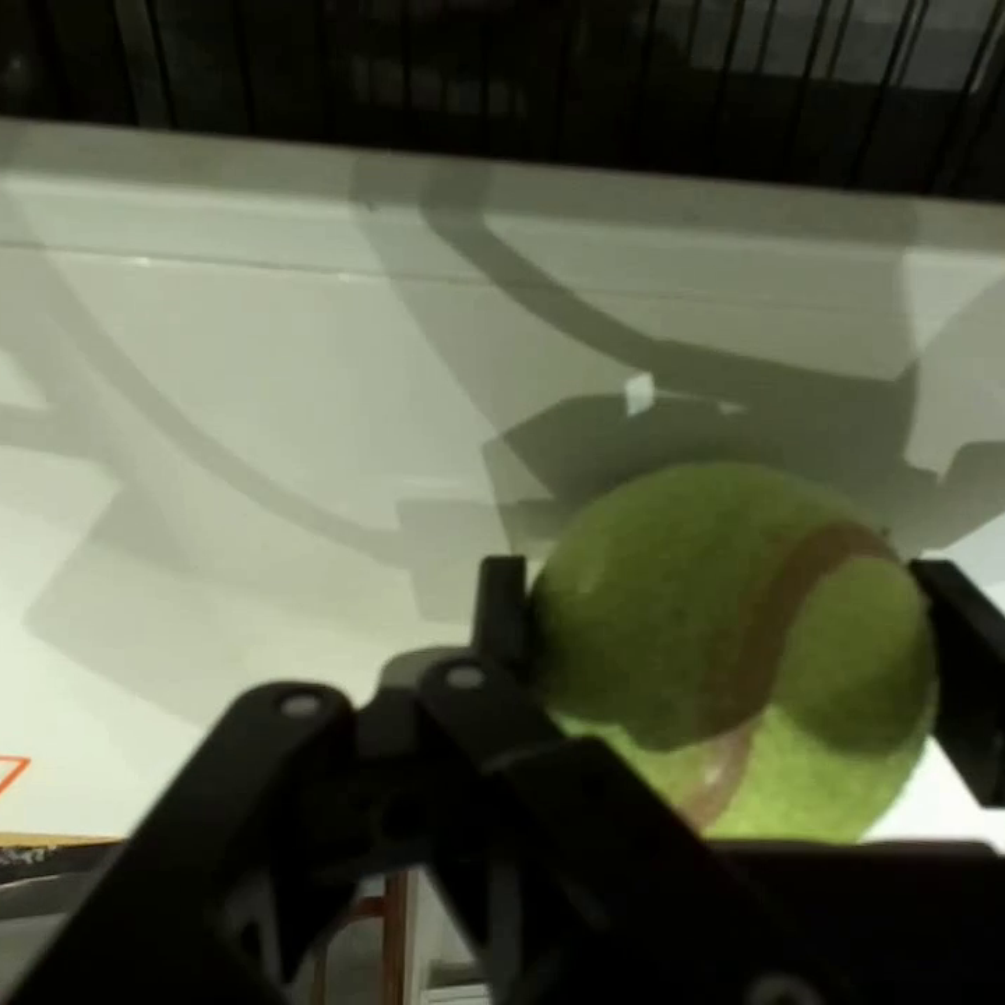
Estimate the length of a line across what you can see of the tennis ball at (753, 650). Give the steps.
True span ≈ 6.0 cm
Edge pixels: (577, 513), (911, 773)
Span in pixels = √((911 − 577)² + (773 − 513)²) = 423 px
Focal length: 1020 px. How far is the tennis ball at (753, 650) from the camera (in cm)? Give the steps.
Distance = focal length × true span / span in pixels = 1020 × 6.0 / 423 = 14.5 cm
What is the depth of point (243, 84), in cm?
29.3
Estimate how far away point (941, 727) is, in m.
0.148
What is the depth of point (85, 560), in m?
0.191
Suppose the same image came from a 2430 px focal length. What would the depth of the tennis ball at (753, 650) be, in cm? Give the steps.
Distance = focal length × true span / span in pixels = 2430 × 6.0 / 423 = 34.5 cm
